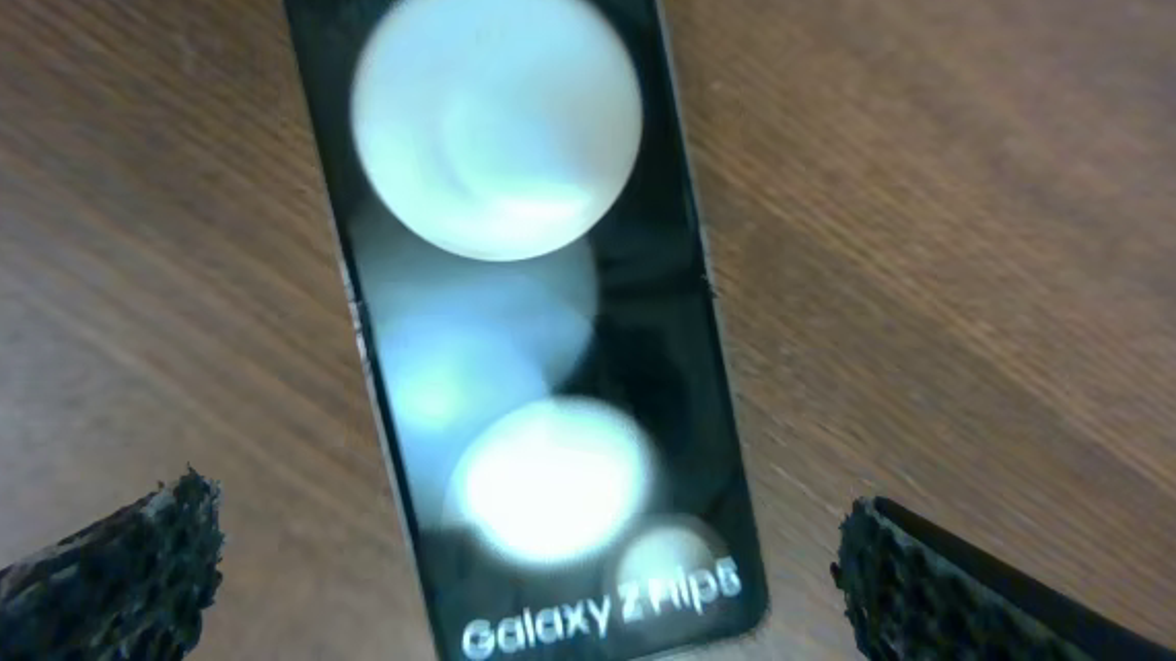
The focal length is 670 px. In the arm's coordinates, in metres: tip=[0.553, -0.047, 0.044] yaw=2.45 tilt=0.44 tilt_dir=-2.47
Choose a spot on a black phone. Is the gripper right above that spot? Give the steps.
Black phone: pixel (474, 23)
Where the gripper would land: (515, 442)
Gap right in the picture: about -0.009 m
Gap up in the picture: about 0.088 m
Picture right, in the arm's axes = (cos(yaw), sin(yaw)) = (cos(2.45), sin(2.45)) = (-0.770, 0.638)
Picture up, in the arm's axes = (-sin(yaw), cos(yaw)) = (-0.638, -0.770)
Move = gap right * picture right + gap up * picture up = -0.009 * (-0.770, 0.638) + 0.088 * (-0.638, -0.770) = (-0.049, -0.074) m
Goal = tip + move = (0.553, -0.047) + (-0.049, -0.074) = (0.504, -0.121) m
Distance to move = sqrt((-0.049)^2 + (-0.074)^2) = 0.089 m
Lined up (within 0.02 m)? 0.089 >= 0.02, so no
